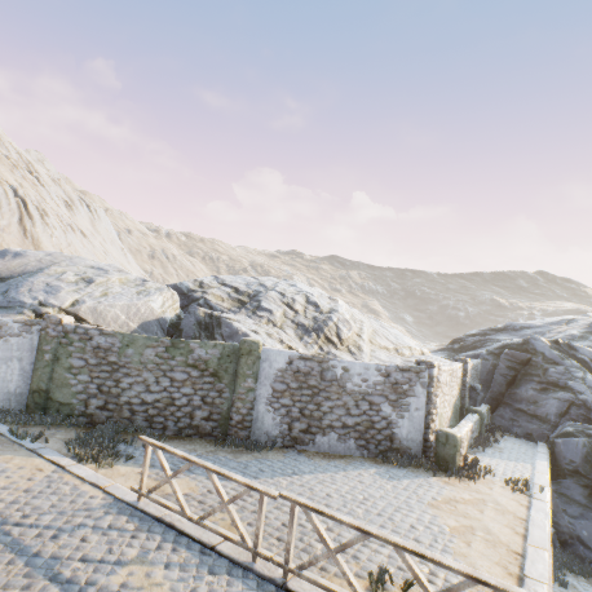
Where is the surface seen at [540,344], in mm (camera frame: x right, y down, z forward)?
(12289, 2368, 21384)

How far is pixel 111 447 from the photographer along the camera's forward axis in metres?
10.8

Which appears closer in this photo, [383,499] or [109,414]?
[383,499]

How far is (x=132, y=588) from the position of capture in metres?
6.14

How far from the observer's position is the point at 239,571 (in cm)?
688

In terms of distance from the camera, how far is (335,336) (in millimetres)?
21310

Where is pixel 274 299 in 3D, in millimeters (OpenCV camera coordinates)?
(-1206, 125, 23042)

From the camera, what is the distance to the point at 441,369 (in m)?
14.2

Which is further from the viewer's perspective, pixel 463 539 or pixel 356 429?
pixel 356 429

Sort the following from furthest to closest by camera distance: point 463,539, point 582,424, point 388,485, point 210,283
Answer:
point 210,283 > point 582,424 > point 388,485 > point 463,539

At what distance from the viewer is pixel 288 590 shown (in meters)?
6.54

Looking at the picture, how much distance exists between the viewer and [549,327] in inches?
1104

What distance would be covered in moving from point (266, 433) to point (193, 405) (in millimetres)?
2496

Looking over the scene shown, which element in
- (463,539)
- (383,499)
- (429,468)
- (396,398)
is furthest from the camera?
(396,398)

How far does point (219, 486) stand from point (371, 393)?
23.6ft

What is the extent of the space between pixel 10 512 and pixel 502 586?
7972 mm

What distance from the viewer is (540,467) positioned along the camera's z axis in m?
14.7

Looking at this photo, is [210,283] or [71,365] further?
[210,283]

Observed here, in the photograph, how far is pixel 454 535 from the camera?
9.12m

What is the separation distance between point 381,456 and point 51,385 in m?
10.6

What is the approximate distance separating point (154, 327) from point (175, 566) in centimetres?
1103

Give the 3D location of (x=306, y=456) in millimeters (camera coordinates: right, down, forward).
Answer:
(315, 4805, 12849)

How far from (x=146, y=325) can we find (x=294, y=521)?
1161 cm
